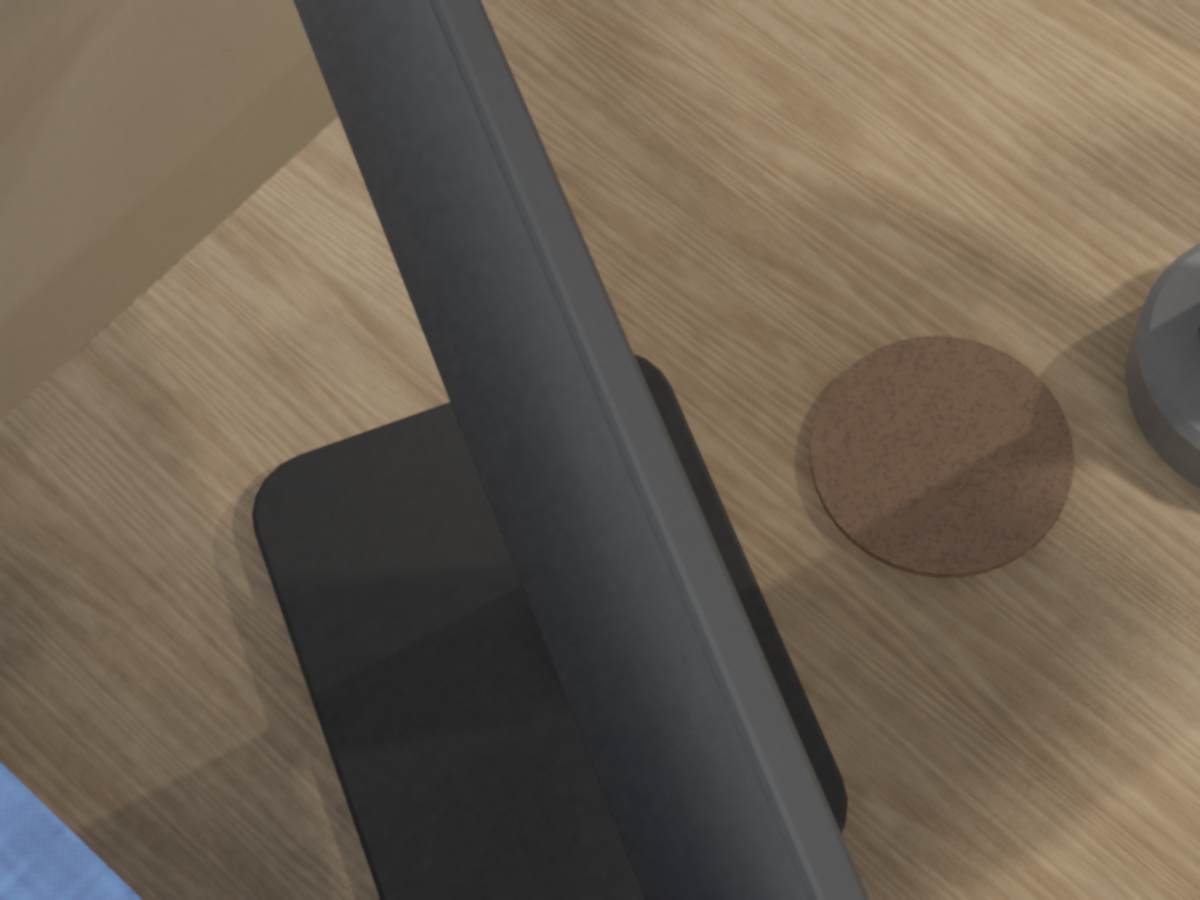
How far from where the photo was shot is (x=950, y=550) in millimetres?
909

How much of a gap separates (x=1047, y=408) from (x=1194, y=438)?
62 millimetres

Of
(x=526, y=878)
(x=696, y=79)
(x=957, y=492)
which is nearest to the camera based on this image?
(x=526, y=878)

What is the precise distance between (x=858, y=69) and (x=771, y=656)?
26.6cm

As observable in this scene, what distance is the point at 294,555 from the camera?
2.988ft

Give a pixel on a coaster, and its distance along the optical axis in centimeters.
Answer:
(941,456), 92.5 centimeters

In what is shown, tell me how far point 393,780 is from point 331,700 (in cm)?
3.9

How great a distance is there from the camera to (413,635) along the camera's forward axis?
0.896m

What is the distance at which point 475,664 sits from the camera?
89.0 cm

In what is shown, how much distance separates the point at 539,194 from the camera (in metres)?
0.459

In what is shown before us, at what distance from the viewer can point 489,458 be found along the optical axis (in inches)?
29.52

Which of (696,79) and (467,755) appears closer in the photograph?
(467,755)

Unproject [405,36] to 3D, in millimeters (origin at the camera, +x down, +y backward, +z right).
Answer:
(-96, -558, -45)

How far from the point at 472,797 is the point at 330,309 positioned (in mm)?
215

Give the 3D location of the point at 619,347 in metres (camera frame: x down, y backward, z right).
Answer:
(-0.019, -0.444, 0.004)

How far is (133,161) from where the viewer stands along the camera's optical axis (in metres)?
1.096

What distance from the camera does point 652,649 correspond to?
503 mm
